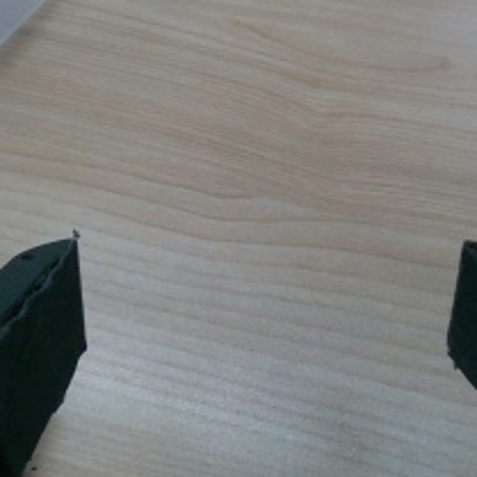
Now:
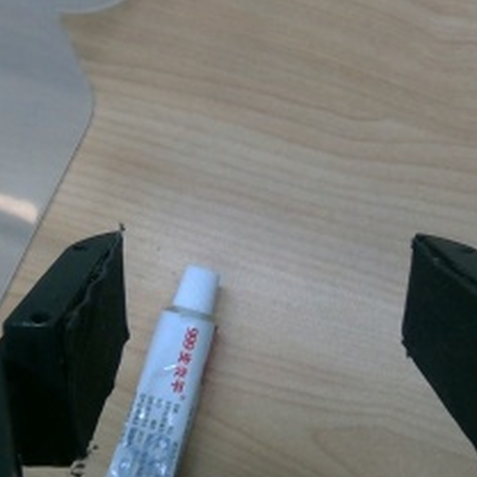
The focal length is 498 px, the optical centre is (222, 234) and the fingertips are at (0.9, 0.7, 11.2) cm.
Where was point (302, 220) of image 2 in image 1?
[154, 317]
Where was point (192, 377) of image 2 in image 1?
out of view
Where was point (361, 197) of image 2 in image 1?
[229, 286]
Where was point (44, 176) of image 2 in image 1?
out of view
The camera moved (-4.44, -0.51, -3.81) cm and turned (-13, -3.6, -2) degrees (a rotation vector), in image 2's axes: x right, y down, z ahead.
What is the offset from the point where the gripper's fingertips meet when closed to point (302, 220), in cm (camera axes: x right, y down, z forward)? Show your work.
Same point in image 1: (154, 317)
Lens distortion: small
With the camera's turn undone = (154, 317) rotated by (13, 3.6, 2) degrees = (186, 201)
Shift in x = 186 − 302 = -116 px
Pixels from centre = 186 − 222 = -36 px
Depth = (focal length × move right − pixels from centre × move ahead) / shift = (498 × (-4.44) − (-36) × (-3.81)) / (-116) = (-2211.12 − 137.16) / (-116) = -2348.28 / (-116) = 20.2 cm
Right of the camera = (x − centre x) × depth / focal length = (302 − 222) × 20.2 / 498 = 3.2 cm
Down from the camera = (y − centre y) × depth / focal length = (220 − 234) × 20.2 / 498 = -0.6 cm
From the fingertips = (right, down, depth) − fingertips = (3.2, -0.6, 20.2) − (0.9, 0.7, 11.2) = (2.3, -1.3, 9.0) cm
Between the fingers? no
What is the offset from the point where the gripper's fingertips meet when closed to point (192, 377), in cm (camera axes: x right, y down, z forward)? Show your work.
Same point in image 1: out of view, so can't triangulate
Depth ≈ 17.0 cm
Right of the camera = (x − centre x) × depth / focal length = (192 − 222) × 17.0 / 498 = -1.0 cm
Down from the camera = (y − centre y) × depth / focal length = (377 − 234) × 17.0 / 498 = 4.9 cm
From the fingertips = (right, down, depth) − fingertips = (-1.0, 4.9, 17.0) − (0.9, 0.7, 11.2) = (-1.9, 4.2, 5.8) cm
Between the fingers? no
